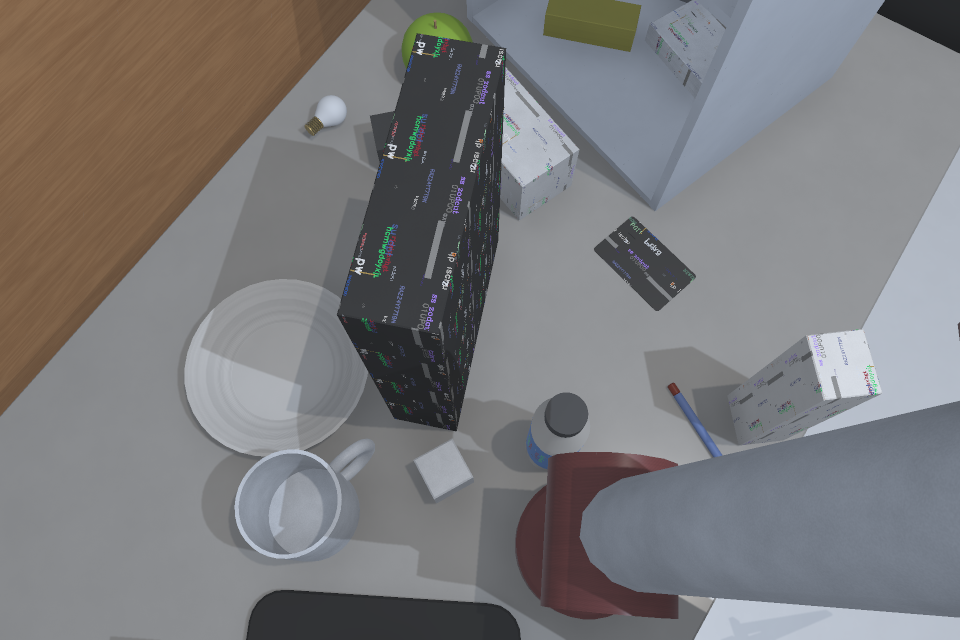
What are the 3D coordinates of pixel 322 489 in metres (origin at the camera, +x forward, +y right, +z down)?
(0.649, -0.135, 0.145)

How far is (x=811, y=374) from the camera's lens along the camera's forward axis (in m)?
0.510

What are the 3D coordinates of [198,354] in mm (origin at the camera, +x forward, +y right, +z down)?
(673, -250, 31)

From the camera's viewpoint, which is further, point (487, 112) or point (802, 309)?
point (802, 309)

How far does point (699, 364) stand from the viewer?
2.257ft

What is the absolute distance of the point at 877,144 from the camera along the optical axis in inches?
29.98

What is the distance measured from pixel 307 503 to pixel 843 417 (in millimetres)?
1266

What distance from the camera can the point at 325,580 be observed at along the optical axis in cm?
62.9

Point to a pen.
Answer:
(694,420)

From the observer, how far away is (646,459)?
46.2cm

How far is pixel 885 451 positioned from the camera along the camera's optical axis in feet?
0.785

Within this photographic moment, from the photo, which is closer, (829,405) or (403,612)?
(829,405)

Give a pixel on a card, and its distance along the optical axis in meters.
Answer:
[644, 263], 0.720 meters

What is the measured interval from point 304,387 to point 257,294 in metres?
0.096

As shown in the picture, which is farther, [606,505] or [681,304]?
[681,304]

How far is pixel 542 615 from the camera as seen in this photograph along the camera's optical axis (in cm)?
61.9

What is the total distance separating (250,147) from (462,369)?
34.5 centimetres

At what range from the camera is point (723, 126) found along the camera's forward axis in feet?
2.160

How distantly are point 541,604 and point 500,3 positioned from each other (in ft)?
2.027
